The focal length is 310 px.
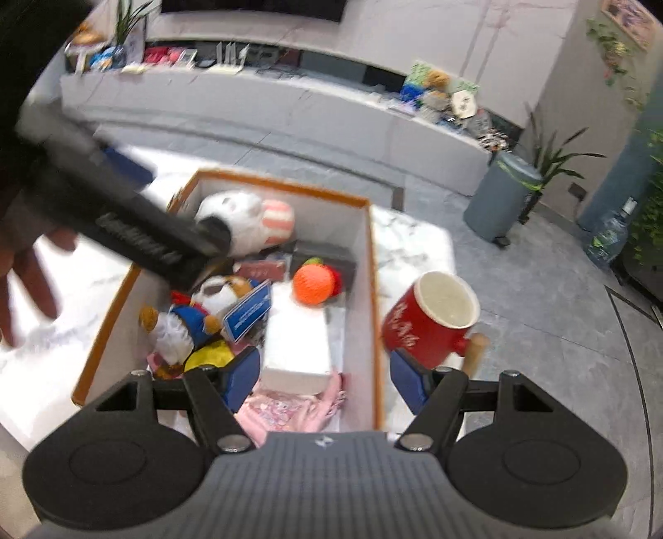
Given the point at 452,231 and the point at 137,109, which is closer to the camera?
the point at 452,231

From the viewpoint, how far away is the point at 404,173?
5.179 ft

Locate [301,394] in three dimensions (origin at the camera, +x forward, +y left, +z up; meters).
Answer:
(0.249, 0.023, -0.094)

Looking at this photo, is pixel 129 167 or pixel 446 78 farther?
pixel 446 78

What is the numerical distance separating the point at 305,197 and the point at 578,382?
51.12 inches

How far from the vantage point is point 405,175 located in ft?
5.149

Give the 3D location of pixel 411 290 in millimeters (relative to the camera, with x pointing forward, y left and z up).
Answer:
(316, -87, -10)

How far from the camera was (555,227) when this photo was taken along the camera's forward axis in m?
1.760

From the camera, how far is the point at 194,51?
1467 mm

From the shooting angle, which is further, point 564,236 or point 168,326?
point 564,236

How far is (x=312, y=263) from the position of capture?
1.061 feet

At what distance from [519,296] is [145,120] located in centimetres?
223.8

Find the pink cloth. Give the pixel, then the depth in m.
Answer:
(290,408), 0.251 m

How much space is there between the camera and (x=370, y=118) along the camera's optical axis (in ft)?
4.693

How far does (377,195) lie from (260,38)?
1213 mm

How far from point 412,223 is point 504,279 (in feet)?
2.925

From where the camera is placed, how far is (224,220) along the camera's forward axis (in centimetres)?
27.9

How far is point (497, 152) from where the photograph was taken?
116.9 centimetres
